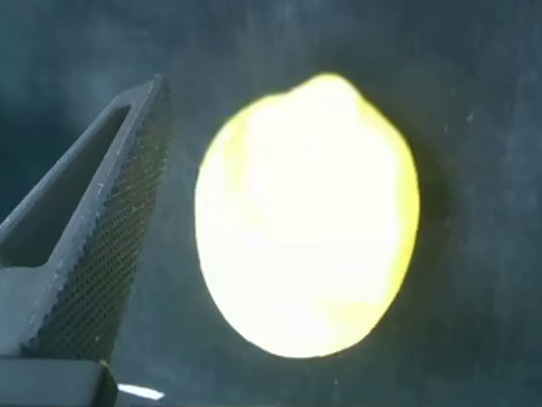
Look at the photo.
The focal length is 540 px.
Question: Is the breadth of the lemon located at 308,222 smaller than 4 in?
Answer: Yes.

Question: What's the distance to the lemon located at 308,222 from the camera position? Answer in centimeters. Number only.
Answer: 13.9

